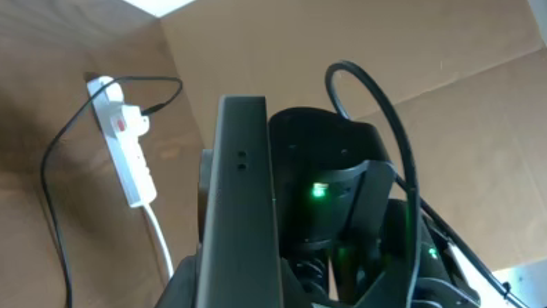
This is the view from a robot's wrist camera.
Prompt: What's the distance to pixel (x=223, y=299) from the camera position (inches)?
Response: around 2.7 inches

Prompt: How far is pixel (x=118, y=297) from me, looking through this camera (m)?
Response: around 0.578 meters

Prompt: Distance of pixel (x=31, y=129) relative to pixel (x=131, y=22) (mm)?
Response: around 479 millimeters

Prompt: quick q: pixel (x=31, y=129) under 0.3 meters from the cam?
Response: no

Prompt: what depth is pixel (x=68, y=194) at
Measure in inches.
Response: around 21.6 inches

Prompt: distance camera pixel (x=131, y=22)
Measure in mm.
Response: around 927 millimeters

